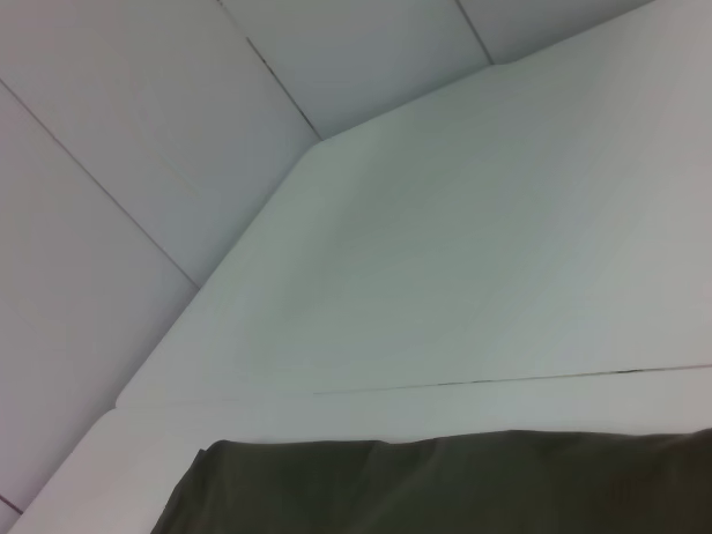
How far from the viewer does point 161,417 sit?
0.807 meters

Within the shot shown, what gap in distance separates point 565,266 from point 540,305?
0.043 meters

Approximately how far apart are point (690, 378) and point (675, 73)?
0.381m

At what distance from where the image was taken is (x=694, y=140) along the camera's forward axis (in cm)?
57.2

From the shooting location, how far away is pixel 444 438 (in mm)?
487

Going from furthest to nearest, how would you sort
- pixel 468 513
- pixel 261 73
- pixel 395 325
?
pixel 261 73 → pixel 395 325 → pixel 468 513

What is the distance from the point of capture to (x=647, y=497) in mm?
358

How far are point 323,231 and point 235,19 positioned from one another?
44.4 cm

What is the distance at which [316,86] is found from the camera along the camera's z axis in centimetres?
116.9

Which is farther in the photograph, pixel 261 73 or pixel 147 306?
pixel 261 73

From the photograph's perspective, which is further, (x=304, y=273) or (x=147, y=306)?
(x=147, y=306)

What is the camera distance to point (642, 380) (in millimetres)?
422

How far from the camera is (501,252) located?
621mm

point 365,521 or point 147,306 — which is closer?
point 365,521

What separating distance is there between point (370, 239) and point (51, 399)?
0.466 metres

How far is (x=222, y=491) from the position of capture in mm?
595

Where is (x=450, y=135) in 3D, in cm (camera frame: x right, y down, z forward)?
(12.1, -16.8, 89.9)

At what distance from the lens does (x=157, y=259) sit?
1032 mm

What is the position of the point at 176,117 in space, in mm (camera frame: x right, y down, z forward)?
(-273, -228, 1073)

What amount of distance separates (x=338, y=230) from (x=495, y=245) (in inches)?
11.83

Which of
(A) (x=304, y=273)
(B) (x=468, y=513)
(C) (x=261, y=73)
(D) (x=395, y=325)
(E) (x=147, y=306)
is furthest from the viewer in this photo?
(C) (x=261, y=73)

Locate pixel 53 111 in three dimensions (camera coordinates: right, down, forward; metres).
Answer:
(-0.403, -0.207, 0.944)

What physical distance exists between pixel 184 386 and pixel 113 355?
7.57 inches
